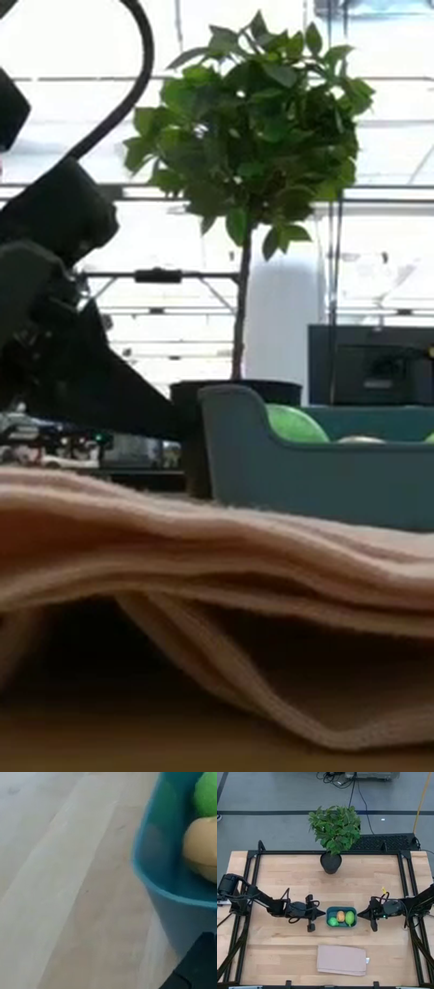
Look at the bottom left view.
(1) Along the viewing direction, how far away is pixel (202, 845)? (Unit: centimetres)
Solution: 17 cm
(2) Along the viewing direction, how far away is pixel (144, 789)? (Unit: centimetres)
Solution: 28 cm
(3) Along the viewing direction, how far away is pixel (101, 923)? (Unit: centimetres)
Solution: 18 cm
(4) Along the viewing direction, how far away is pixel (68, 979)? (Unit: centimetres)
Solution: 16 cm
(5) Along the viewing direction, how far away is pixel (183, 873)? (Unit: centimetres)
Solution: 19 cm
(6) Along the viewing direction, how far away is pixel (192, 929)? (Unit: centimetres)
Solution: 12 cm
